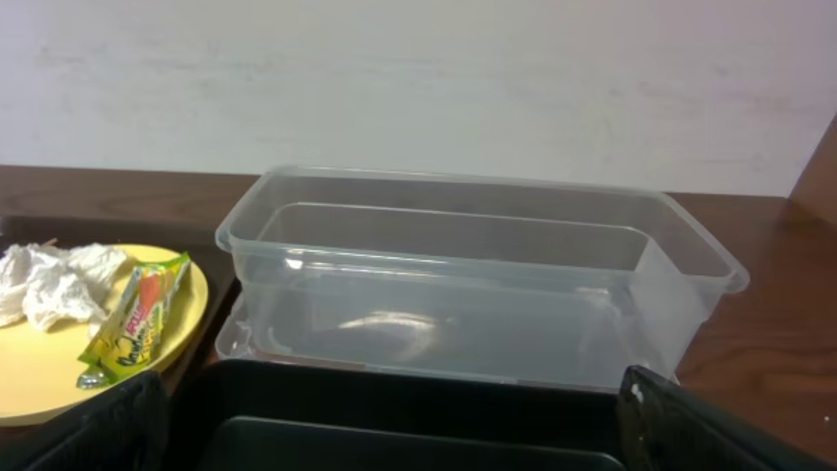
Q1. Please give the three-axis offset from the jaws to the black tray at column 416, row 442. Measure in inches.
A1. Right: 0.7 inches, then down: 5.9 inches, then forward: 5.0 inches.

